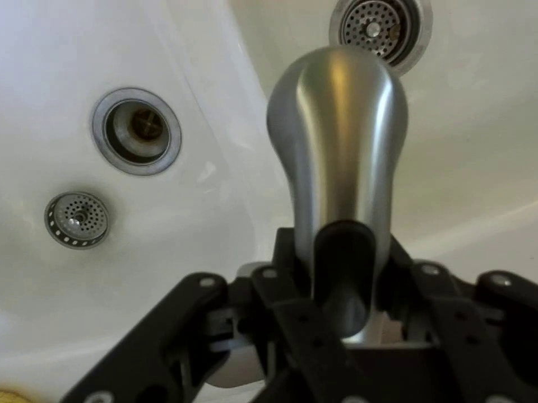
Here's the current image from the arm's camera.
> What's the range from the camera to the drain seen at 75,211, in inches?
21.9 in
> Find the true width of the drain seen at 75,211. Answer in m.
0.087 m
